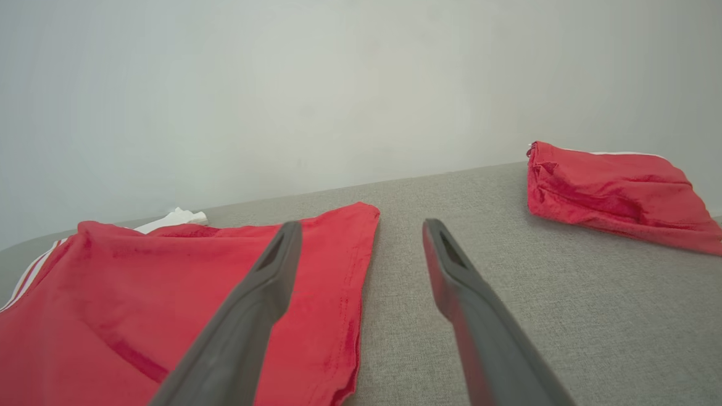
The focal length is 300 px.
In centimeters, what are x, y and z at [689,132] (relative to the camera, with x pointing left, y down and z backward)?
(-67.4, -14.6, -57.5)

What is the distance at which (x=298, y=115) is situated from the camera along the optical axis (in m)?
0.590

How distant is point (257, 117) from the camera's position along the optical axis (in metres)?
0.595

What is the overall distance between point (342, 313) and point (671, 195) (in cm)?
31.5

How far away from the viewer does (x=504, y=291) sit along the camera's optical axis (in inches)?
8.94

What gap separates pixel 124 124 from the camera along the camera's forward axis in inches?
23.86

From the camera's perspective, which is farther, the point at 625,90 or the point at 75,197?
the point at 75,197

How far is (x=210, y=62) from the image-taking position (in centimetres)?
55.8

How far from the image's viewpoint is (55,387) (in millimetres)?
193

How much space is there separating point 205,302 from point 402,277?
0.563 feet

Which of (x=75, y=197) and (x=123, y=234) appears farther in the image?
(x=75, y=197)

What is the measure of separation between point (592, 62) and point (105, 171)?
3.203ft

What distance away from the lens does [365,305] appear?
238 mm

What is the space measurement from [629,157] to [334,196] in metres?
0.371

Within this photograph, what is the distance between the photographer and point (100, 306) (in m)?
0.283

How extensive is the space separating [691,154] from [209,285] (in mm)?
915

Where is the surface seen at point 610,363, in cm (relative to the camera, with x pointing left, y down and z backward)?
(-15.4, 9.8, -17.0)

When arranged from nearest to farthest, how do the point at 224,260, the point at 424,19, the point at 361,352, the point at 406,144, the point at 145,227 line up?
1. the point at 361,352
2. the point at 224,260
3. the point at 145,227
4. the point at 424,19
5. the point at 406,144

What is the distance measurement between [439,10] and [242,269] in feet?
1.658

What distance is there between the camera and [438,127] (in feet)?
1.937

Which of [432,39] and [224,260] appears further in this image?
[432,39]

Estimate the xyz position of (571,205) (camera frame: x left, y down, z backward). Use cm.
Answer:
(-20.0, 0.2, -27.7)

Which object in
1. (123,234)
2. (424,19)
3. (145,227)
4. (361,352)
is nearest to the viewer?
(361,352)
